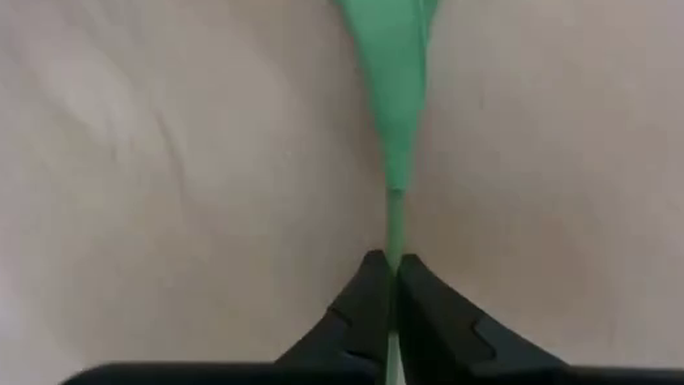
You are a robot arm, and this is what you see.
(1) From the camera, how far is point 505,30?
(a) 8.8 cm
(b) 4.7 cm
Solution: a
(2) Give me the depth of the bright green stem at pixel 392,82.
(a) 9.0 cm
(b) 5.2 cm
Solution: a
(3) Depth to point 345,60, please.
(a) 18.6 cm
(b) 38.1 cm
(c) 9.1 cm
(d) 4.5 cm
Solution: c
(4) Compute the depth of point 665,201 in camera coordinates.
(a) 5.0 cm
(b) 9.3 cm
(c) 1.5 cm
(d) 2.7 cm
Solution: b
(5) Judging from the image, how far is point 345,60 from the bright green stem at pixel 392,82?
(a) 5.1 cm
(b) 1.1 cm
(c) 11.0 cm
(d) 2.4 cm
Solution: b
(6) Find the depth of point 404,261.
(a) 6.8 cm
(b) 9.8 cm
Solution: b
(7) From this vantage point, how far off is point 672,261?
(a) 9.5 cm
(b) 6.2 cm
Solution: a
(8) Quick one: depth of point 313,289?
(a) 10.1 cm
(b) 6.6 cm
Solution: a
